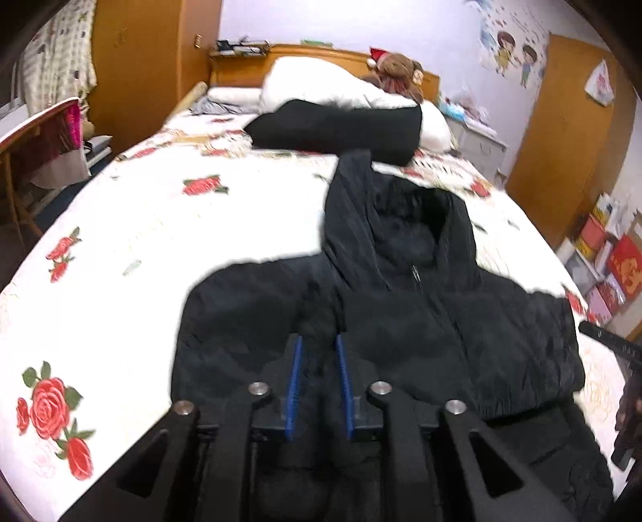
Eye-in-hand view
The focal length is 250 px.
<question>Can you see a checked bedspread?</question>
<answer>no</answer>
<question>Does this frame include the rose-printed bedsheet?</question>
<answer>yes</answer>
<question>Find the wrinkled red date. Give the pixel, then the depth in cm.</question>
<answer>not in view</answer>
<question>closer to camera: the surface at (184,276) or the teddy bear?</question>
<answer>the surface at (184,276)</answer>
<question>I'd like the distance from the camera to the hood. [cm]</question>
<answer>40.1 centimetres</answer>
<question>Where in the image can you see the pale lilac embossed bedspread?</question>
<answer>not in frame</answer>
